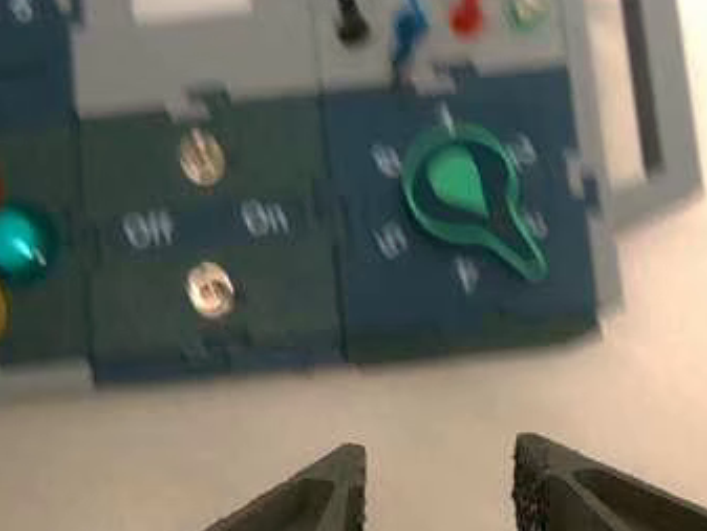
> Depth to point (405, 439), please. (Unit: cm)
Approximately 42.4 cm.
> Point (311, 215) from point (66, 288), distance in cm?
Around 10.2 cm.
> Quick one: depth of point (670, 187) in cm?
It's about 34.6 cm away.
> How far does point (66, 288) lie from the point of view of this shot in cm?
It's about 36.0 cm away.
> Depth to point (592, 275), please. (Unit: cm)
Point (592, 275) sits about 34.3 cm away.
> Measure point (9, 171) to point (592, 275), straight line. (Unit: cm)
Looks like 23.7 cm.
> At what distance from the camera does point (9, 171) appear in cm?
Roughly 36.9 cm.
